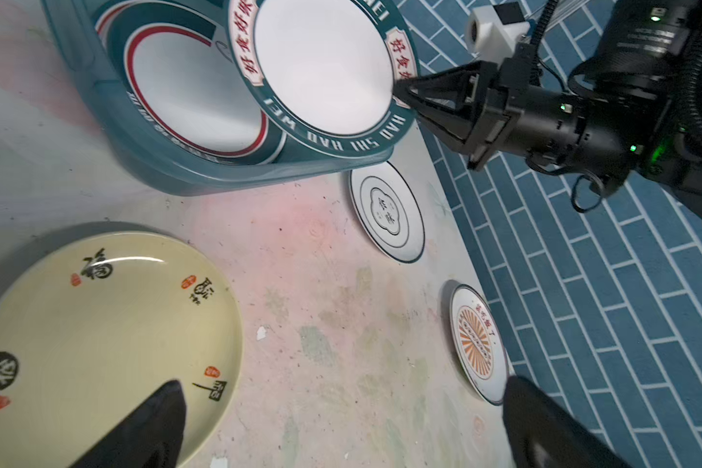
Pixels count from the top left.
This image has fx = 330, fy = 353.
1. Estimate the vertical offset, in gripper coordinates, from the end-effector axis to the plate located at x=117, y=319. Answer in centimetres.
down 8.3 centimetres
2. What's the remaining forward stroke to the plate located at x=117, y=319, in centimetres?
roughly 10.4 centimetres
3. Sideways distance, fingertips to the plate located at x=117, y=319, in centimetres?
left 15.7 centimetres
